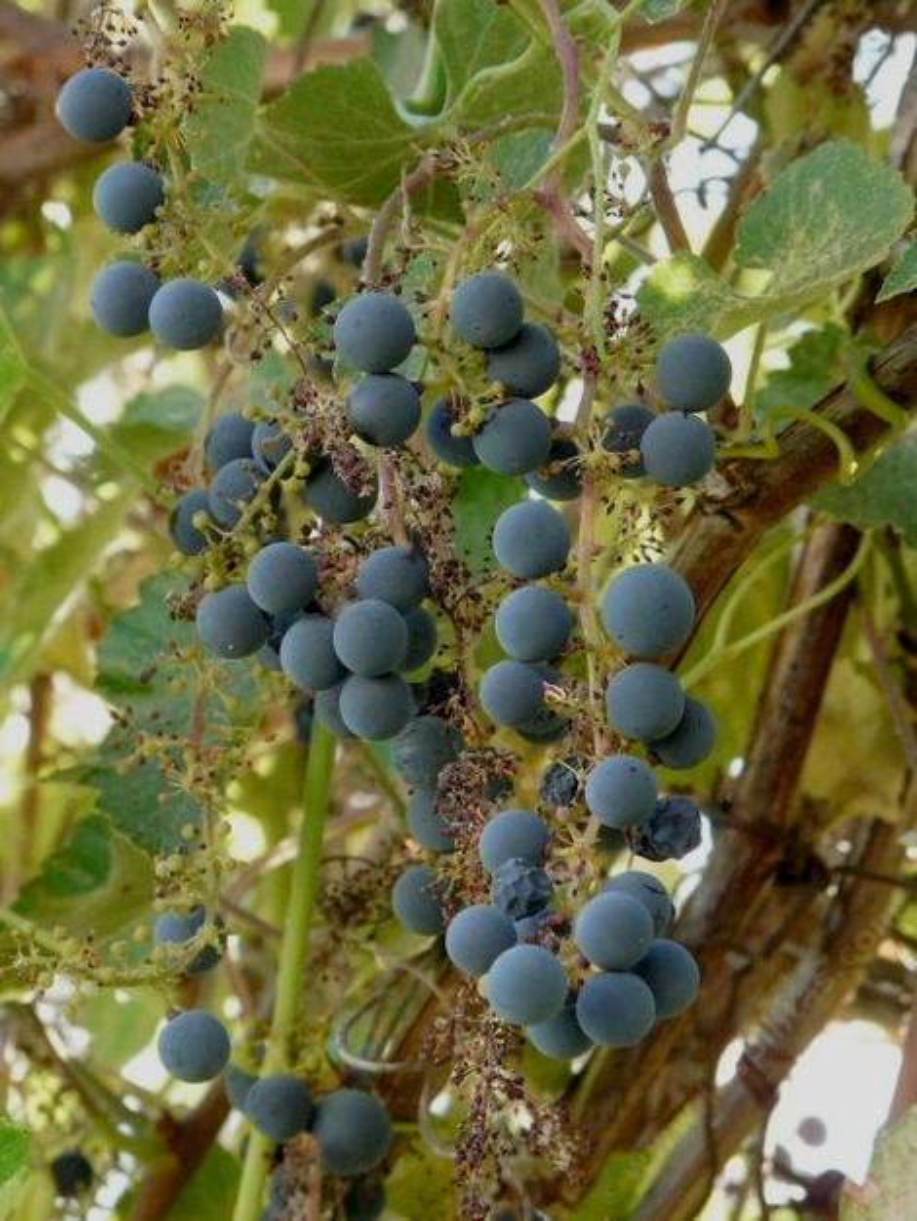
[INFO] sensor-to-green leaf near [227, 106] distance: 554 millimetres
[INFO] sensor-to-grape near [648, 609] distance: 443 millimetres
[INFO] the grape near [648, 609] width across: 14 millimetres
